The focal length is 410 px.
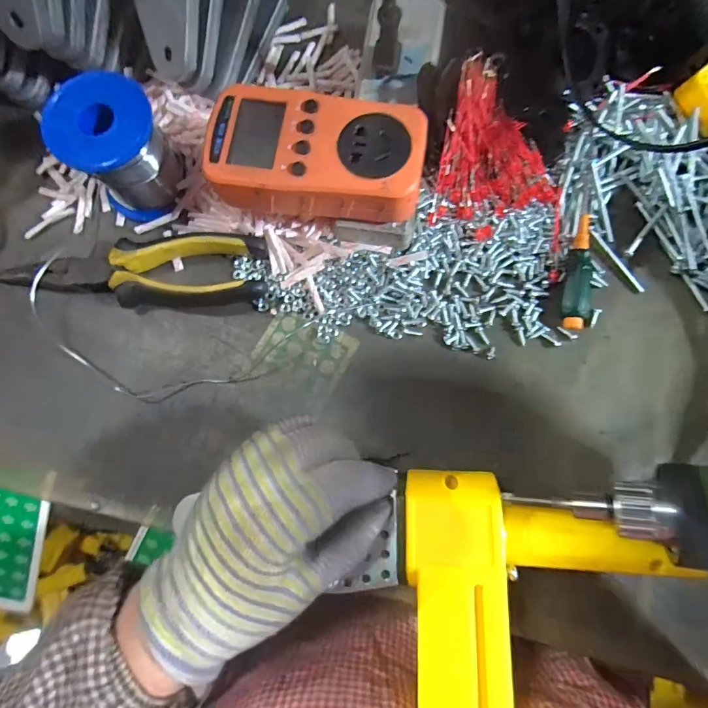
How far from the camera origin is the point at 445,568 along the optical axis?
19.5 centimetres

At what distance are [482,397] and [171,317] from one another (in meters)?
0.216

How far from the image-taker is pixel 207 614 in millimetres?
175

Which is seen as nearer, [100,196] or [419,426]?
[419,426]

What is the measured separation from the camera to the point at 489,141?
26.7 cm

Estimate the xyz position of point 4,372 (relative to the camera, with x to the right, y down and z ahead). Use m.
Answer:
(-0.228, 0.012, 0.265)

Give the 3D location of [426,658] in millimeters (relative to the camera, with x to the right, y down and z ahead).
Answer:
(33, 140, 187)

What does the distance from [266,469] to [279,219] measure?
17.1 cm

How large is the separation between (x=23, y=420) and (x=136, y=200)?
164 millimetres

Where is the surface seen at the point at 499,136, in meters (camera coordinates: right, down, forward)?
(0.096, -0.144, 0.268)

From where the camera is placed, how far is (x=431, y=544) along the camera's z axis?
0.649 ft

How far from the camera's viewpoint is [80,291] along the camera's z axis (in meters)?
0.274

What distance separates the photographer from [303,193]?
228mm

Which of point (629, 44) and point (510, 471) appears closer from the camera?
point (510, 471)

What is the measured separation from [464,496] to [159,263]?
241mm

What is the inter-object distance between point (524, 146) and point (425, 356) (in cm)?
15.4

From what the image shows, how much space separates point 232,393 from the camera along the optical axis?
26.6 centimetres

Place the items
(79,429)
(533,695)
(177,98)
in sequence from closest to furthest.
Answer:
(533,695), (79,429), (177,98)

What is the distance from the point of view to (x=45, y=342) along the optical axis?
0.878 feet

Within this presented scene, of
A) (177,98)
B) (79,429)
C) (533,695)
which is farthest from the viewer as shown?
(177,98)

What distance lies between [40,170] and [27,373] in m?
0.148

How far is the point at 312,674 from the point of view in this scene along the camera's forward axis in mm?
203

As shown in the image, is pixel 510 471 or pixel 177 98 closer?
pixel 510 471
